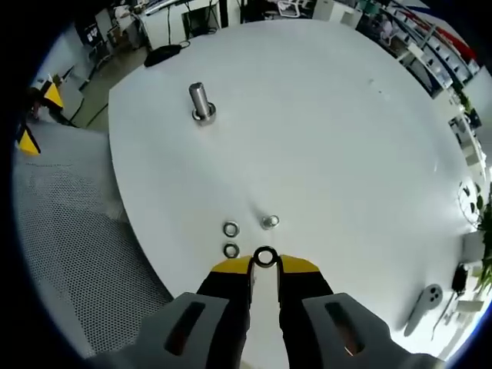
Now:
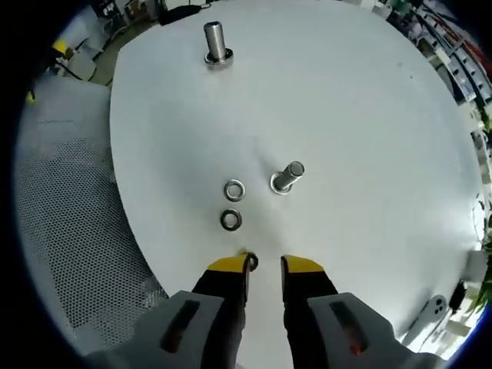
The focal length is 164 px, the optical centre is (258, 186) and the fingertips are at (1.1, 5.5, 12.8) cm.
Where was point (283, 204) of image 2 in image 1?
[271, 235]
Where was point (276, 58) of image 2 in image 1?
[253, 106]
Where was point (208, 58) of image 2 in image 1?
[196, 115]
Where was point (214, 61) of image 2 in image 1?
[201, 117]
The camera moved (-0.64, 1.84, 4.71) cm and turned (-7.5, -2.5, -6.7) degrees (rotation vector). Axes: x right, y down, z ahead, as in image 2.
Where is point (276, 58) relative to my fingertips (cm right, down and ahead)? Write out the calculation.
Match in image 1: (253, 106)
Lens distortion: too large to triangulate
Estimated depth ≈ 17.3 cm
Right of the camera ≈ 2.4 cm
Down from the camera ≈ -17.7 cm
Offset = (right, down, depth) - fingertips = (2.4, -17.7, 17.3) - (1.1, 5.5, 12.8) = (1.3, -23.2, 4.5) cm
If I closed now, would that point be between the fingertips? no
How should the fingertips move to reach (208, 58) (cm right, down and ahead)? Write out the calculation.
Match in image 1: (196, 115)
Lens distortion: too large to triangulate
Estimated depth ≈ 14.8 cm
Right of the camera ≈ -6.1 cm
Down from the camera ≈ -15.7 cm
Offset = (right, down, depth) - fingertips = (-6.1, -15.7, 14.8) - (1.1, 5.5, 12.8) = (-7.2, -21.2, 2.0) cm
If I closed now, would that point be between the fingertips? no
